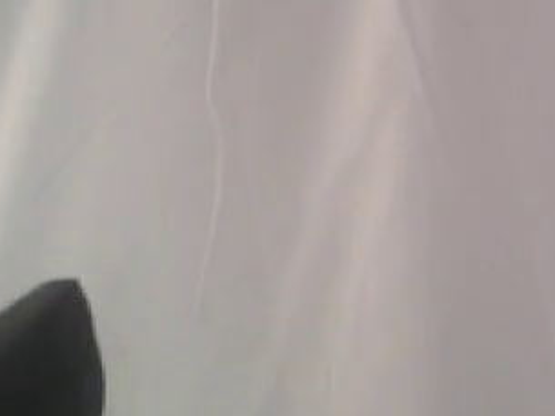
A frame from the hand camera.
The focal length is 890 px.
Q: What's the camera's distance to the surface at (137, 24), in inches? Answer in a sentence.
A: The estimated depth of the surface at (137, 24) from the camera is 17.9 in.
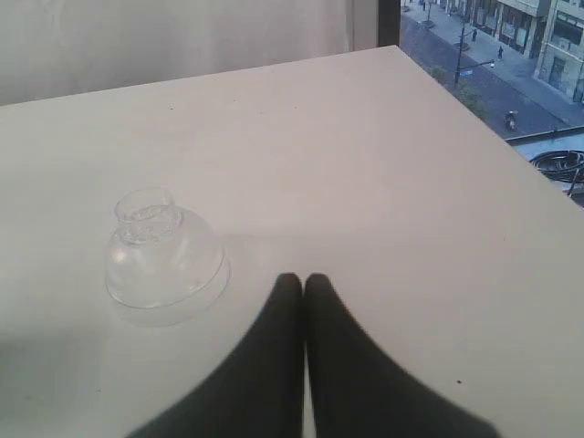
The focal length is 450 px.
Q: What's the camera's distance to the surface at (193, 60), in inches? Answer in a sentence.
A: The estimated depth of the surface at (193, 60) from the camera is 29.3 in.
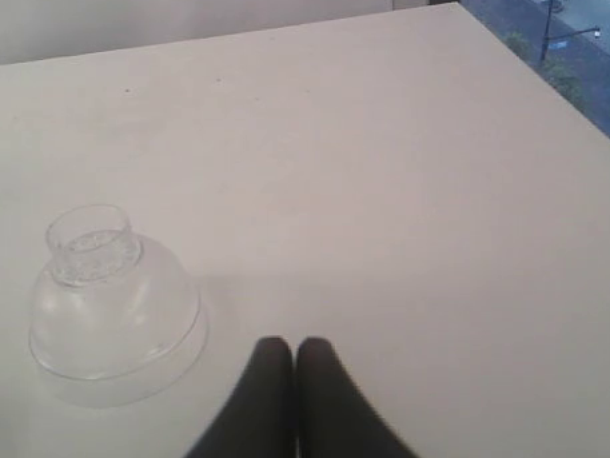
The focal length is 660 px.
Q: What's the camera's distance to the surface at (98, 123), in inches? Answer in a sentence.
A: The estimated depth of the surface at (98, 123) from the camera is 22.6 in.
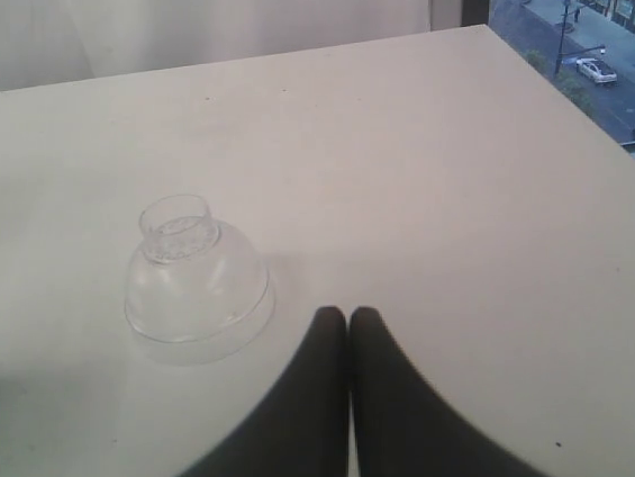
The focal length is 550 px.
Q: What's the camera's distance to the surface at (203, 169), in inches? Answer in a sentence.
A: The estimated depth of the surface at (203, 169) from the camera is 19.9 in.
